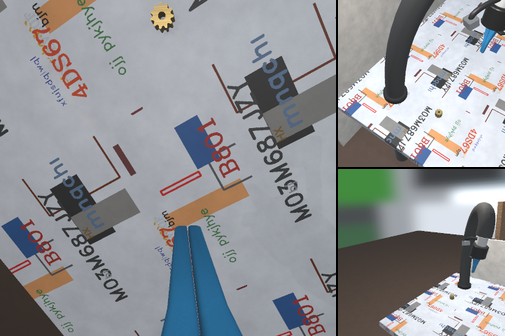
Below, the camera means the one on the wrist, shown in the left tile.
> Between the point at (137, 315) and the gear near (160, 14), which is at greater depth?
The point at (137, 315) is farther.
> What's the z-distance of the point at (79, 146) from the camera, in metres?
The point at (79, 146) sits about 0.36m away.
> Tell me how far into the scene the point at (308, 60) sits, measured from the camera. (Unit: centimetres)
It's 30cm away.
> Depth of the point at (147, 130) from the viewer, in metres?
About 0.34m.
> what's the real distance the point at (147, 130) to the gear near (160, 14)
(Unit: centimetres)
About 13cm apart.
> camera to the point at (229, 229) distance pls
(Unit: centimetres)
Somewhere near 37cm.
